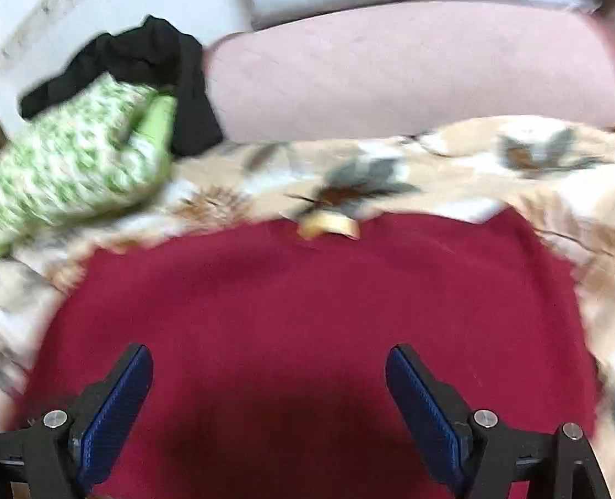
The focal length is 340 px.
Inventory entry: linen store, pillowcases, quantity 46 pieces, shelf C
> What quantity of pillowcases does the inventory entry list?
46 pieces
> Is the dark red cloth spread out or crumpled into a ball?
It is spread out mostly flat.
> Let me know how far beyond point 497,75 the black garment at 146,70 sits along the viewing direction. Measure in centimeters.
about 12 cm
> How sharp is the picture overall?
Soft and blurry
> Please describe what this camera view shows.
A dark red cloth lies on a bed or similar surface covered with a patterned, cream-coloured fabric. Behind it are a long pink cushion, a green and white patterned item and something black. Black and blue gripper fingers reach in from the bottom of the view.
